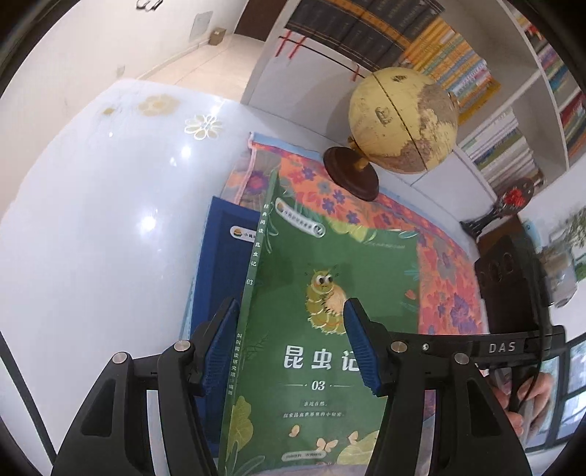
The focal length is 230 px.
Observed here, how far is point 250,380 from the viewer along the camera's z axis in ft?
0.426

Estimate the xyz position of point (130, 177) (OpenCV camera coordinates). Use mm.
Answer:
(-218, -91, 240)

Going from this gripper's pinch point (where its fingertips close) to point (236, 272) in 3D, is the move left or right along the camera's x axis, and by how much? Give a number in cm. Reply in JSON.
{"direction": "left", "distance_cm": 4.3}

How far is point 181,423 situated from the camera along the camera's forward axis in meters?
0.042

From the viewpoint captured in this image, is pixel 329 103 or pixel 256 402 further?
pixel 329 103

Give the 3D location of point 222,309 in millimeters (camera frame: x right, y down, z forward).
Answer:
(-33, 32, 104)

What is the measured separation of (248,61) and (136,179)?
2871mm

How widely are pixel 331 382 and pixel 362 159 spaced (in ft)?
1.289

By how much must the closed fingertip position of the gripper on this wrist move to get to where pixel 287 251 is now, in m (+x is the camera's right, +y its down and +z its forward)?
(-0.002, -0.029, 0.043)

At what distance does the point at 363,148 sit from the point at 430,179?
351mm

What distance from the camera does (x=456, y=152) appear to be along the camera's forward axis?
1.438 feet

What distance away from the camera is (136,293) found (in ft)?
0.637

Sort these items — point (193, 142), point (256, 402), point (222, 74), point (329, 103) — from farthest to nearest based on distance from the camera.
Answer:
1. point (222, 74)
2. point (329, 103)
3. point (193, 142)
4. point (256, 402)

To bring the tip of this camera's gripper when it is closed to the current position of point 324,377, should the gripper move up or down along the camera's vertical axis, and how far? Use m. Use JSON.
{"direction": "down", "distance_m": 0.067}

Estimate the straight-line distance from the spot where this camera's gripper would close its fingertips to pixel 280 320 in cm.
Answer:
3.1

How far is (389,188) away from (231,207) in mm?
436

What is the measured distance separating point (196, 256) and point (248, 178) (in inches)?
4.98

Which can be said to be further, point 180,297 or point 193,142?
point 193,142

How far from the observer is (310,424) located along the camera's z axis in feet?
0.436

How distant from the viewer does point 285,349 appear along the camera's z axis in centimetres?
14.8

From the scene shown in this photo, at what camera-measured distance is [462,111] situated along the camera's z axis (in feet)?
1.248

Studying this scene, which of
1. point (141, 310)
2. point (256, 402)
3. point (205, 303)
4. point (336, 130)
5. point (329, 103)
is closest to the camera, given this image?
point (256, 402)

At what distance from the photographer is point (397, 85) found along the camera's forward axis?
0.748 ft

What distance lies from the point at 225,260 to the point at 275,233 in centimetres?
4.6

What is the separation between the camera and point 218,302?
0.159 m

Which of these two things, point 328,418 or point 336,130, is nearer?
point 328,418

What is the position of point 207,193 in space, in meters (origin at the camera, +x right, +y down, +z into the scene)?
(-0.112, -0.068, 0.283)
